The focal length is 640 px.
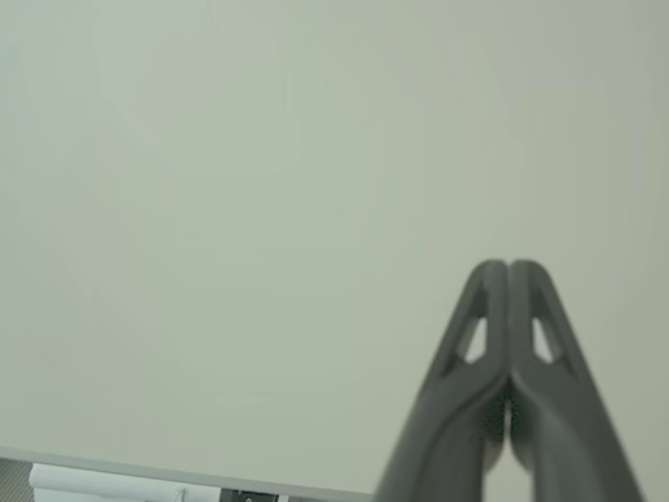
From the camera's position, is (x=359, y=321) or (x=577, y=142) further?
(x=359, y=321)

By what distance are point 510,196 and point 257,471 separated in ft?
1.916

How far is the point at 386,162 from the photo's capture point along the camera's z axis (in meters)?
0.723

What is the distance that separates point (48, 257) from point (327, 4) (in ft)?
1.570

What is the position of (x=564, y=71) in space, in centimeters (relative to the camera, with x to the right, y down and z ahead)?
(23.0, -18.8, 62.4)

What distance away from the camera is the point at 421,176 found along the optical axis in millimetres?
721

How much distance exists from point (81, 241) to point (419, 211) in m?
0.410

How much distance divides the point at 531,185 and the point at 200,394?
54.7 cm

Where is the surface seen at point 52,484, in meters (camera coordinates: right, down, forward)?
(-0.455, 0.388, 1.208)

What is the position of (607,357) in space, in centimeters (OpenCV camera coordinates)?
(34.6, 14.1, 77.7)

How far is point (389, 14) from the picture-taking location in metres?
0.645

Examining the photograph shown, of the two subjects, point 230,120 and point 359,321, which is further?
point 359,321

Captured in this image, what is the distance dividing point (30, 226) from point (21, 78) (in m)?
0.183

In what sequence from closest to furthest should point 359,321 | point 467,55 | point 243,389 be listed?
1. point 467,55
2. point 359,321
3. point 243,389

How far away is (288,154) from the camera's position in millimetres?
747

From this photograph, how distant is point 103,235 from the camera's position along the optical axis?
857mm

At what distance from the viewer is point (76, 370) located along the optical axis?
0.980 metres

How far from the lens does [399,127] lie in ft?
2.294

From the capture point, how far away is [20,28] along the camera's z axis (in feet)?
2.445

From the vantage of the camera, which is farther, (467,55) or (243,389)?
(243,389)

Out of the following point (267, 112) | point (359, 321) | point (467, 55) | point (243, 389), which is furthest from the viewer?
point (243, 389)

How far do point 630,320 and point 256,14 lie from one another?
0.552 meters

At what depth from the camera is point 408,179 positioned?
2.382 ft
